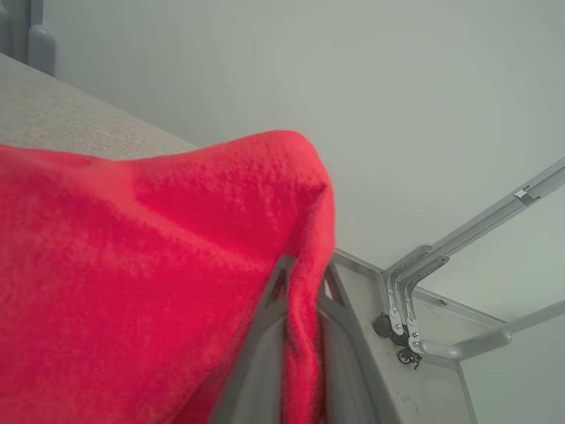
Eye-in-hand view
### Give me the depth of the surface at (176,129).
The camera is 0.621 metres from the surface at (176,129).

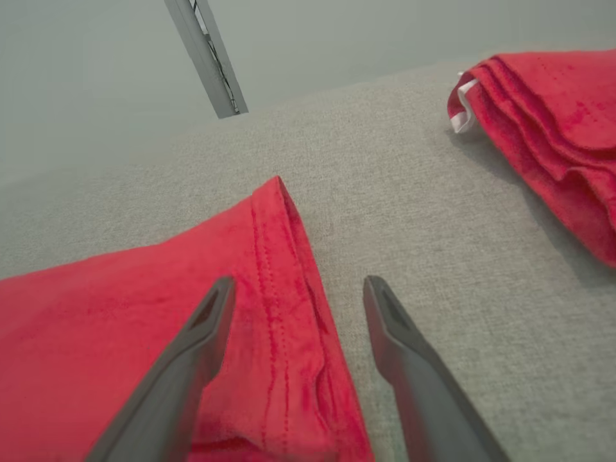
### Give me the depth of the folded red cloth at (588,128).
The camera is 0.125 metres from the folded red cloth at (588,128).

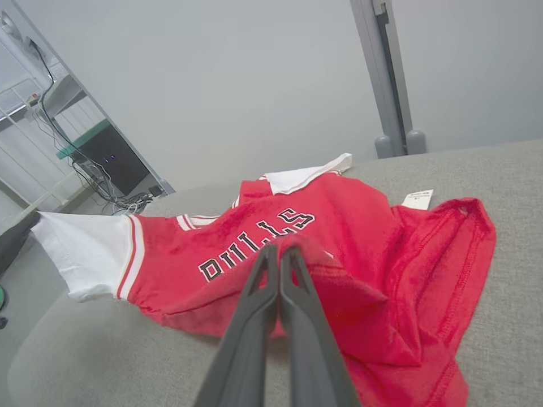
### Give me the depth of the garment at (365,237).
The camera is 0.251 metres from the garment at (365,237).

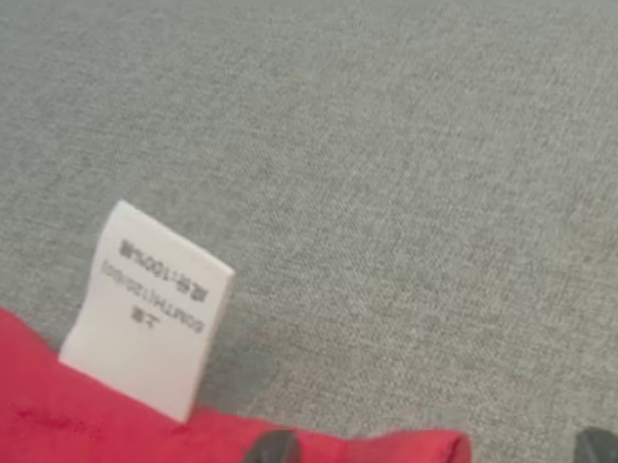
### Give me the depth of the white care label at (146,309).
The camera is 0.117 metres from the white care label at (146,309).

